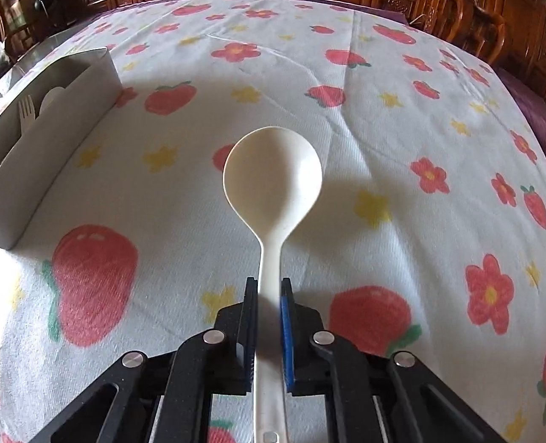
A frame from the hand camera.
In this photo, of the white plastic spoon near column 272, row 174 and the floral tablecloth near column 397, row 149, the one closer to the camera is the white plastic spoon.
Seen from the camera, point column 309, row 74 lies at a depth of 22.9cm.
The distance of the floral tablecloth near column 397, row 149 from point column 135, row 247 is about 19.7cm.
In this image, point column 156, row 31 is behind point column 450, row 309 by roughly 18.7cm.
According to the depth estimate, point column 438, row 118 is 20.8cm from the camera.
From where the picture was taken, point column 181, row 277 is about 13.2cm away.
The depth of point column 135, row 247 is 13.9cm.
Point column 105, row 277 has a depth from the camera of 12.9cm.
